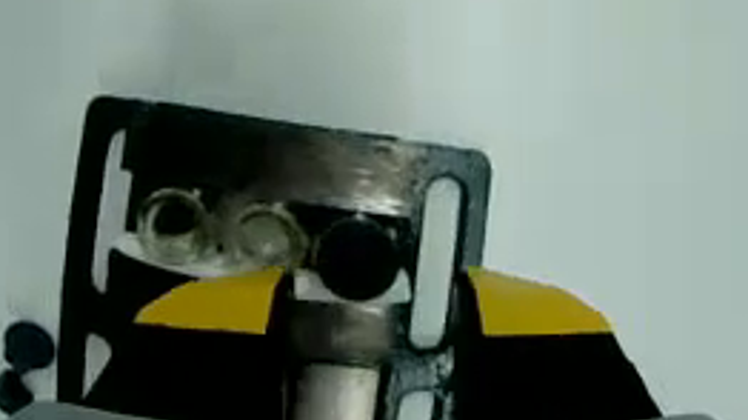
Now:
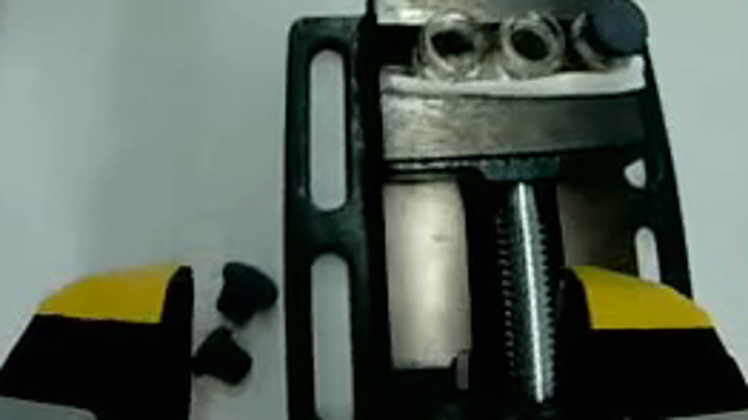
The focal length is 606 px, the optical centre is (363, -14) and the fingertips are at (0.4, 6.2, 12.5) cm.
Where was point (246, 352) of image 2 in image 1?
[30, 391]
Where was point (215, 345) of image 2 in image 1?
[3, 384]
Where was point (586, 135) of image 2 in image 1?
[312, 341]
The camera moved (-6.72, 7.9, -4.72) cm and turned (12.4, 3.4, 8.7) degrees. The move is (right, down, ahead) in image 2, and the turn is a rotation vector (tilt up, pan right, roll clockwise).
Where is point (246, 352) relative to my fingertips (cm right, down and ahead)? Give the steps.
In image 1: (30, 391)
Lens distortion: too large to triangulate
Estimated depth ~ 16.3 cm
Right of the camera ~ -3.7 cm
Down from the camera ~ 11.5 cm
Offset = (right, down, depth) - fingertips = (-3.7, 11.5, 16.3) - (0.4, 6.2, 12.5) = (-4.1, 5.3, 3.8) cm
Between the fingers? no
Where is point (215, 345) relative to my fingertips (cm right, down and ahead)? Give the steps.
In image 1: (3, 384)
Lens distortion: too large to triangulate
Estimated depth ~ 15.8 cm
Right of the camera ~ -4.5 cm
Down from the camera ~ 11.0 cm
Offset = (right, down, depth) - fingertips = (-4.5, 11.0, 15.8) - (0.4, 6.2, 12.5) = (-4.9, 4.8, 3.3) cm
Between the fingers? no
